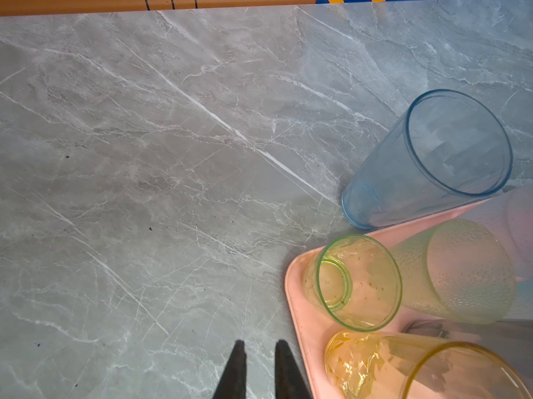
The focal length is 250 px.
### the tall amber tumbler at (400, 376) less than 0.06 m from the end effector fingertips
No.

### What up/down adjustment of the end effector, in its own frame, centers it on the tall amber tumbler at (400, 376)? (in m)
0.048 m down.

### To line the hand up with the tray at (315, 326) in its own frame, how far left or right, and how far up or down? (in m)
0.056 m to the right; 0.129 m down.

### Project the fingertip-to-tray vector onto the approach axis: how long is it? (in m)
0.121 m.

